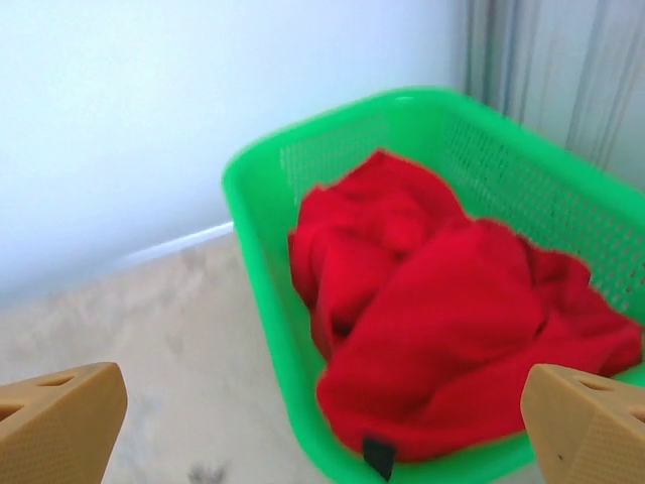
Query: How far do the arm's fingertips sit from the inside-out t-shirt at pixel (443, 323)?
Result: about 120 mm
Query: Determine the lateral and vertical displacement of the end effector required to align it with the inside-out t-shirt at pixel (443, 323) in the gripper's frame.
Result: right by 60 mm and down by 53 mm
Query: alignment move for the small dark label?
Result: right by 25 mm and down by 93 mm
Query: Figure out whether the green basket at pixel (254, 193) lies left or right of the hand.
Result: left
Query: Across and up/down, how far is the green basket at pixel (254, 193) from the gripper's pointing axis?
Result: left by 73 mm and down by 71 mm
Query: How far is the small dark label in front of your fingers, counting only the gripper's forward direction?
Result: about 45 mm
